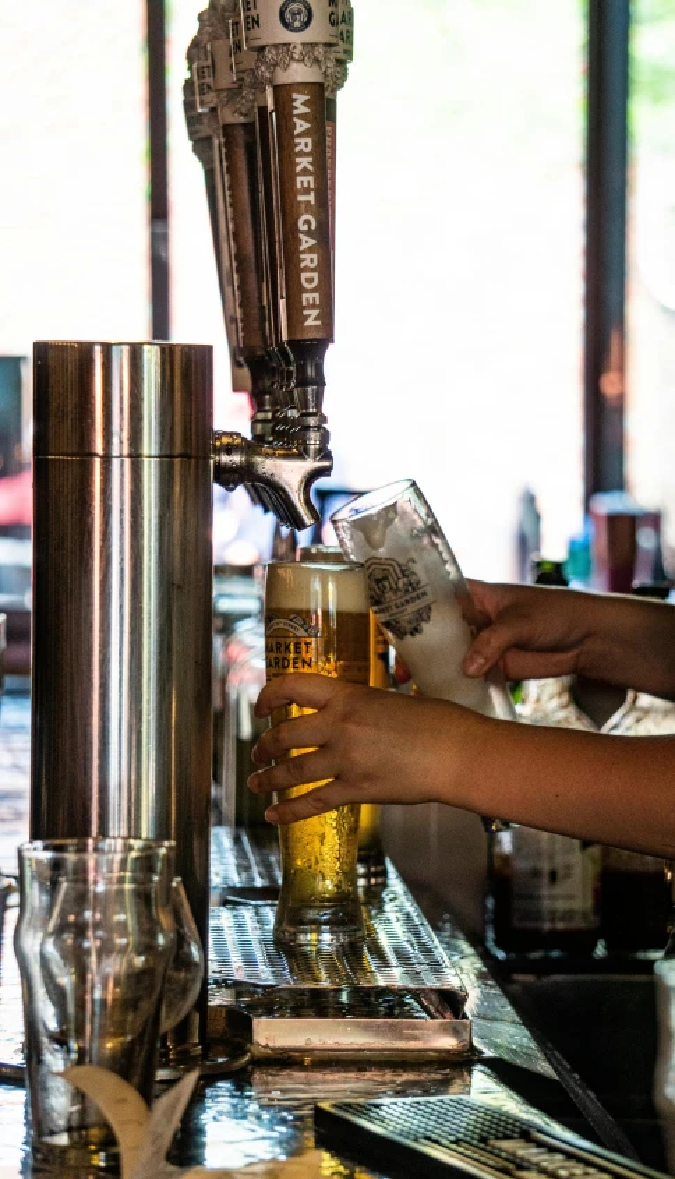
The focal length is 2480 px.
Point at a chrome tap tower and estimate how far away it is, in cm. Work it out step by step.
Position in the image: (123, 597)
Edge pixels: (119, 346), (202, 936)
Size in pixels = √((202 − 119)² + (936 − 346)²) = 596 px
True size ≈ 30.3 cm
Depth = focal length × true size ÷ size in pixels = 2480 × 30.3 ÷ 596 = 126.1 cm
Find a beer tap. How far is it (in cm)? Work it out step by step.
Position in the image: (214, 184)
Edge pixels: (200, 14), (244, 391)
Size in pixels = √((244 − 200)² + (391 − 14)²) = 380 px
True size ≈ 24.5 cm
Depth = focal length × true size ÷ size in pixels = 2480 × 24.5 ÷ 380 = 159.9 cm
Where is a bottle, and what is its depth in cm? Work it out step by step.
Position in the image: (539, 858)
Edge pixels: (541, 950), (552, 562)
Size in pixels = √((552 − 541)² + (950 − 562)²) = 388 px
True size ≈ 29.9 cm
Depth = focal length × true size ÷ size in pixels = 2480 × 29.9 ÷ 388 = 191.1 cm
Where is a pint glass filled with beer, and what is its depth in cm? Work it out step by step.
Position in the image: (335, 652)
Edge pixels: (315, 565), (321, 942)
Size in pixels = √((321 − 315)² + (942 − 565)²) = 377 px
True size ≈ 22.2 cm
Depth = focal length × true size ÷ size in pixels = 2480 × 22.2 ÷ 377 = 146.0 cm
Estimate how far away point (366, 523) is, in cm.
153.7
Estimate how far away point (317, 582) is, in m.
1.45
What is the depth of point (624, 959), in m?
1.88
